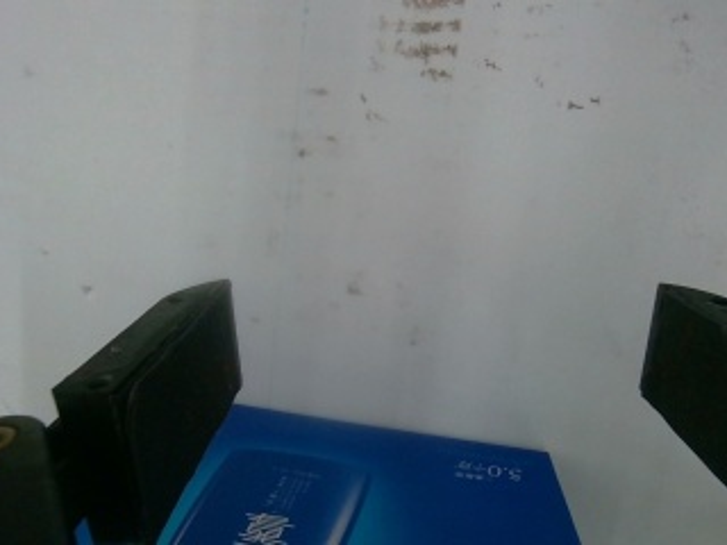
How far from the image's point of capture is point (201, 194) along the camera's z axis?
0.27m

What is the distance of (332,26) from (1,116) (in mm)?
191

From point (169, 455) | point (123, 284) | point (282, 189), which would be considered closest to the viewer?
point (169, 455)

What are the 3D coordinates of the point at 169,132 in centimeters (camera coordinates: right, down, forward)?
(-10.3, -7.4, 26.7)

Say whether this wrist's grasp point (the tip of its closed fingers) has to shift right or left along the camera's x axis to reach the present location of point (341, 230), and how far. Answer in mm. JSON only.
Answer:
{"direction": "left", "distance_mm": 27}

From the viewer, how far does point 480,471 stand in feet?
0.79

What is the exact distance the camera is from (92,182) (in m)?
0.28

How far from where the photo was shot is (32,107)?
27.7 centimetres

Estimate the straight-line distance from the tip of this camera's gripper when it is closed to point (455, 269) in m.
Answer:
0.14

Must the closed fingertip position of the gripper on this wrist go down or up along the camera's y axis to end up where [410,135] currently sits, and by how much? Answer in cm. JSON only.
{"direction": "up", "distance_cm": 7.7}

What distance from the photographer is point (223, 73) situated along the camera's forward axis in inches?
10.11

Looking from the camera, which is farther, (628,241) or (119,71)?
(119,71)

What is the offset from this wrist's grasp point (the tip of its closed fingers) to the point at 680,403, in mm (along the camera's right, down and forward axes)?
(36, 14, -35)

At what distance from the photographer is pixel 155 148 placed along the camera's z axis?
0.884ft

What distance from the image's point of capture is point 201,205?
0.27m

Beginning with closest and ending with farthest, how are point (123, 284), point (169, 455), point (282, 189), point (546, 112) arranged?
point (169, 455) < point (546, 112) < point (282, 189) < point (123, 284)

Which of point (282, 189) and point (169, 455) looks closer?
point (169, 455)

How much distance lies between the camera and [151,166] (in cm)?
27.2

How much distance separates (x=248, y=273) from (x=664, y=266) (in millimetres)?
216

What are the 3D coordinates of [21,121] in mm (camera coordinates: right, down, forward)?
(-187, -83, 279)

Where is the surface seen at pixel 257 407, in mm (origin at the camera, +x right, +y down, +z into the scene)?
(-60, 78, 286)

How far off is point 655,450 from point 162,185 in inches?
11.86

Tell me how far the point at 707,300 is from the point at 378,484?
18.0 cm

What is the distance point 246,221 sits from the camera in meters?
0.27

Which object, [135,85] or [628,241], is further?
[135,85]

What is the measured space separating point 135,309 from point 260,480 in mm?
130

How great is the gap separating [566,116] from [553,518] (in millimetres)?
185
